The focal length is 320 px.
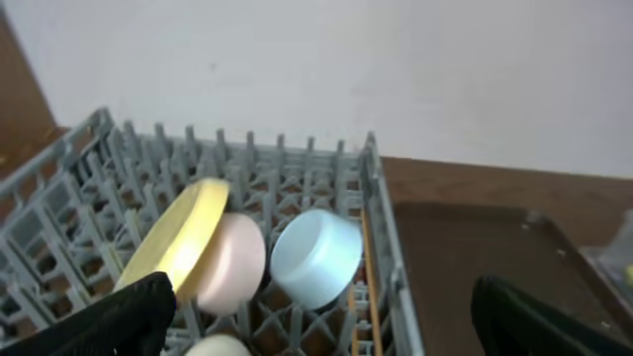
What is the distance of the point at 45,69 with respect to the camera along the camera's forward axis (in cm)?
61.0

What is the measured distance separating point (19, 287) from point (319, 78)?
0.524 meters

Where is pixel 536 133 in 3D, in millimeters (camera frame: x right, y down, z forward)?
(448, -94, 656)

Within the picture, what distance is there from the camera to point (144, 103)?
64.4cm

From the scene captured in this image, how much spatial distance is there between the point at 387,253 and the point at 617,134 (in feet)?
2.036

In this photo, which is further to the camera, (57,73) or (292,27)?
(57,73)

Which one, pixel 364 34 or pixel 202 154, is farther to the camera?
pixel 202 154

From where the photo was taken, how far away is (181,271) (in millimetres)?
269

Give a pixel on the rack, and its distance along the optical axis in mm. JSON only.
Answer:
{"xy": [89, 188], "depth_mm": 512}

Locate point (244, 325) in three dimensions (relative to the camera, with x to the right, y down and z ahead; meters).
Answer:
(-0.076, 0.151, 0.327)

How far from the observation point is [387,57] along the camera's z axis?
58.0 centimetres

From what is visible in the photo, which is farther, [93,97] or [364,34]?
[93,97]

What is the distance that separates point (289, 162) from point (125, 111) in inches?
14.14

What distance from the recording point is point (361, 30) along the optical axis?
55.5 cm

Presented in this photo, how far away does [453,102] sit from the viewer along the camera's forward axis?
624mm

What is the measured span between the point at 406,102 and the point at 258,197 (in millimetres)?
339

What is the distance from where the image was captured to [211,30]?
0.562 metres

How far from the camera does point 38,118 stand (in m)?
0.633
